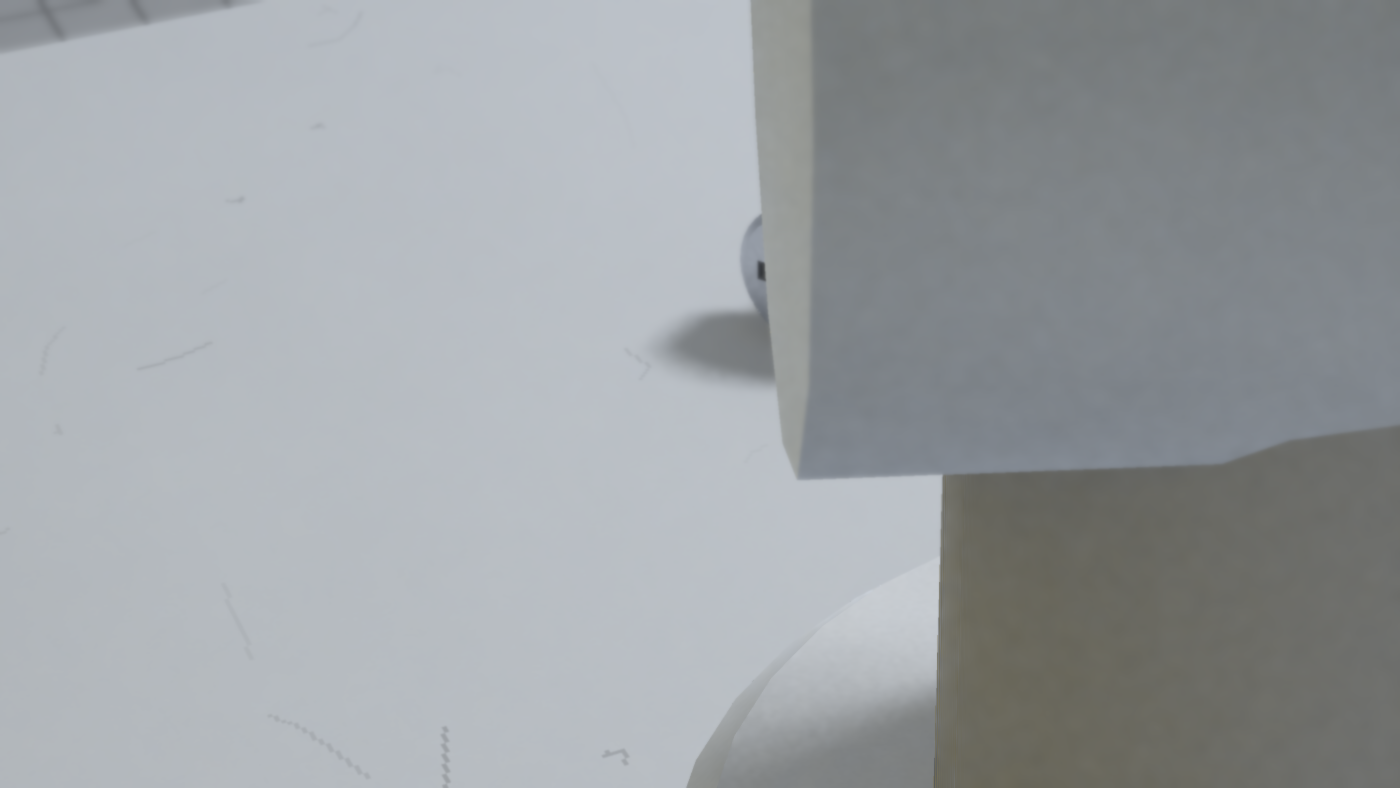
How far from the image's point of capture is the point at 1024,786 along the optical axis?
243 mm

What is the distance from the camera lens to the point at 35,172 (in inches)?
18.08

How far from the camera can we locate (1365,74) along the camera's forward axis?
0.582 ft

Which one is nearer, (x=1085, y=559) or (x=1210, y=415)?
(x=1210, y=415)

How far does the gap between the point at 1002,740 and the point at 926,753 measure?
39 mm

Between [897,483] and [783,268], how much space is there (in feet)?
0.54

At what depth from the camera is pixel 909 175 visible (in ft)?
0.59

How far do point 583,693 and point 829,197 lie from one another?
0.574ft

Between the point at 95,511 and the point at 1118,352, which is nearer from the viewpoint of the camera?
the point at 1118,352

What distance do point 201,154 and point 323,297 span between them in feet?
0.17

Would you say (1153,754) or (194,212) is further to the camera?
(194,212)

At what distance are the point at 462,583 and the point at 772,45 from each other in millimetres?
155

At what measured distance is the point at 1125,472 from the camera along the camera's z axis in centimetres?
21.8

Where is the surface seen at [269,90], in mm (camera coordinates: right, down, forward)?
(-70, -49, 481)

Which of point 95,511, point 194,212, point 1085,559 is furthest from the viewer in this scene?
point 194,212

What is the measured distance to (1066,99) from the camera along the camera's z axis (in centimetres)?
17.7

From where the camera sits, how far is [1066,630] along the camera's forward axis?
0.754ft

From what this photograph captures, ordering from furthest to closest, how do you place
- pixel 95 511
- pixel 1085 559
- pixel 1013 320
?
pixel 95 511, pixel 1085 559, pixel 1013 320

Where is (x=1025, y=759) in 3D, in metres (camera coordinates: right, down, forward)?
(0.027, 0.030, 0.242)

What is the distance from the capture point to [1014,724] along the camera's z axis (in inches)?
9.53

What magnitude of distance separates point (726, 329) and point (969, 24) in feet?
0.79

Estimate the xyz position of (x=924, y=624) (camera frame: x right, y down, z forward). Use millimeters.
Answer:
(23, 23, 300)

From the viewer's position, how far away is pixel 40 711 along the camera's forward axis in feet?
1.14
